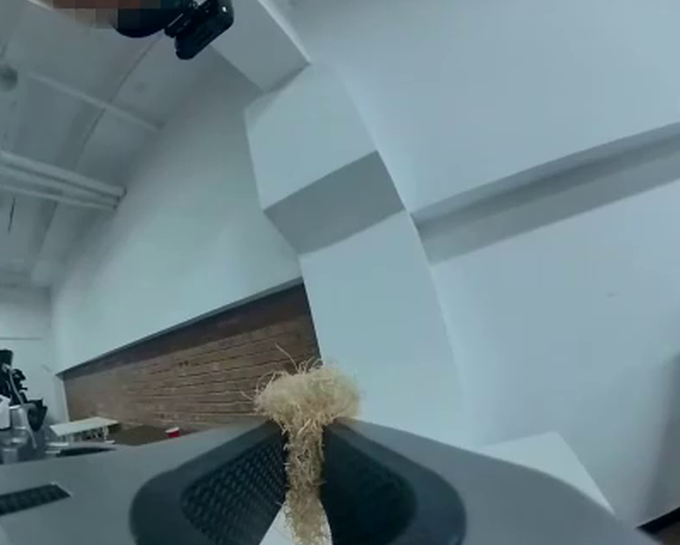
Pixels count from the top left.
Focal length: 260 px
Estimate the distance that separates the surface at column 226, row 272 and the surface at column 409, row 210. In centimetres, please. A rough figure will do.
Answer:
roughly 82 cm
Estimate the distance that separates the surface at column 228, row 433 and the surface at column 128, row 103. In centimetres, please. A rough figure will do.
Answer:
roughly 246 cm
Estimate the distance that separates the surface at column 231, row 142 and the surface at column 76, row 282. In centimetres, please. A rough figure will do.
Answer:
roughly 274 cm
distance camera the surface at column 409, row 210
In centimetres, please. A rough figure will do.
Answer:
roughly 78 cm
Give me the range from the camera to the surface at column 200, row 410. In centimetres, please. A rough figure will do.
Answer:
roughly 126 cm
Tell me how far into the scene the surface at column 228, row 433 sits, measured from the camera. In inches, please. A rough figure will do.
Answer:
roughly 3 in
